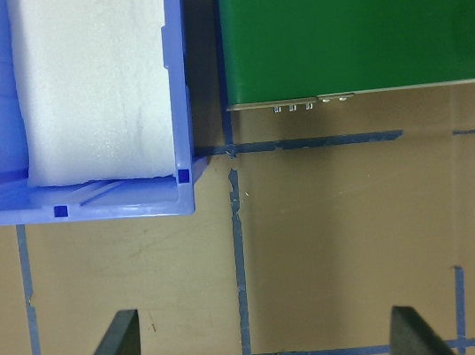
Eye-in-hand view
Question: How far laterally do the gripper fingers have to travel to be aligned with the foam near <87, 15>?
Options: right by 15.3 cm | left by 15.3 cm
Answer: left by 15.3 cm

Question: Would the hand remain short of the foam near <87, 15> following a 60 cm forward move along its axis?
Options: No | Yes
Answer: No

